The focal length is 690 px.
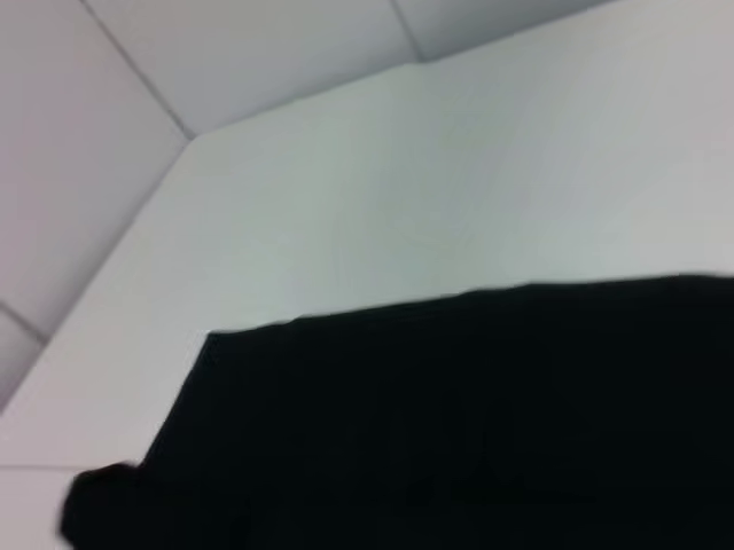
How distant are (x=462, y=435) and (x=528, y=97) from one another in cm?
39.8

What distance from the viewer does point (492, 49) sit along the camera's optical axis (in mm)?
830

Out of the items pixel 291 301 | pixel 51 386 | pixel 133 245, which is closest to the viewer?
pixel 291 301

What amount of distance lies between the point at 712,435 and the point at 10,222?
2.799 ft

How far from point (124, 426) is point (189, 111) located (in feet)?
1.991

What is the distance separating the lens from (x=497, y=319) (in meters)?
0.508

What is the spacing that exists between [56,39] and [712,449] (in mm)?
960

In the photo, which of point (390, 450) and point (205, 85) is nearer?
point (390, 450)

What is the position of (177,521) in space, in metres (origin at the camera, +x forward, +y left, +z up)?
(0.531, 0.149, -0.185)

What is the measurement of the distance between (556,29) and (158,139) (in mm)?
637

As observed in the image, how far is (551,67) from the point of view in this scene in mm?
732

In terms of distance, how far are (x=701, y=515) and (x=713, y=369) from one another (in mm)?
88

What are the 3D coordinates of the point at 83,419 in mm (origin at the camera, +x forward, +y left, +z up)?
(713, 296, -145)

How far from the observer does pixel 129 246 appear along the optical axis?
37.96 inches

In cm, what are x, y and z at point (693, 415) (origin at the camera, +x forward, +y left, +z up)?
(38.4, -17.5, -7.6)

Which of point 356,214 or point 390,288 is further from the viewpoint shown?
point 356,214

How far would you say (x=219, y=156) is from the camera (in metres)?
1.031

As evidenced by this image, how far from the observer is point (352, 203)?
0.737 metres

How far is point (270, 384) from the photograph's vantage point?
58.9 cm

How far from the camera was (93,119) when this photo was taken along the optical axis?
3.321 ft

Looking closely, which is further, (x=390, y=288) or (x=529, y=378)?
(x=390, y=288)

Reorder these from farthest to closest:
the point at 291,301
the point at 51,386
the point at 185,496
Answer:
the point at 51,386 > the point at 291,301 > the point at 185,496

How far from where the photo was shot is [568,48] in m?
0.740
